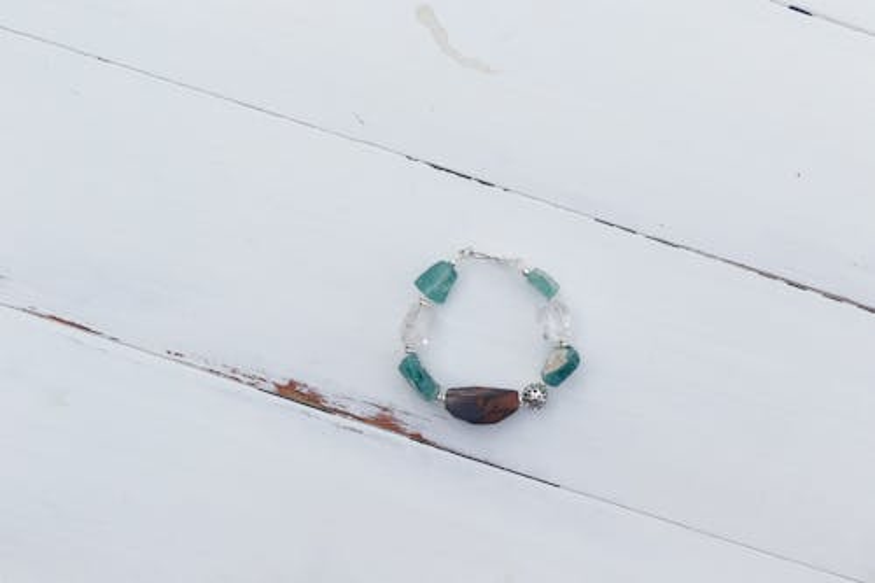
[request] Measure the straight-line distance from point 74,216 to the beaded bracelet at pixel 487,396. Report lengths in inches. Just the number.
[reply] 7.4
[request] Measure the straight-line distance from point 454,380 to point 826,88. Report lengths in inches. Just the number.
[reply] 8.1
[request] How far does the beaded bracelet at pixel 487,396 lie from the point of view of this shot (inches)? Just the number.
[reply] 26.1
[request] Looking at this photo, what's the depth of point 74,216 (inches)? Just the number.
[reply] 26.8
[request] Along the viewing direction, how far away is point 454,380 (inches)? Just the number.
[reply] 26.6
